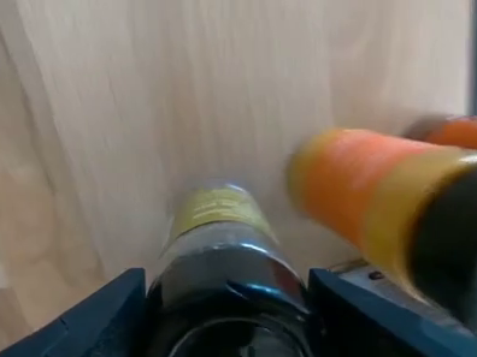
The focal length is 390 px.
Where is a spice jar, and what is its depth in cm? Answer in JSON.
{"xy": [227, 350], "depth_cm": 7.9}
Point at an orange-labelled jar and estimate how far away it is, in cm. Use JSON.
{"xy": [401, 204], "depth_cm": 11.6}
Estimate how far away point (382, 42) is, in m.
0.176
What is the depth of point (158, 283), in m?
0.093
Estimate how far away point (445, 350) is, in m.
0.062
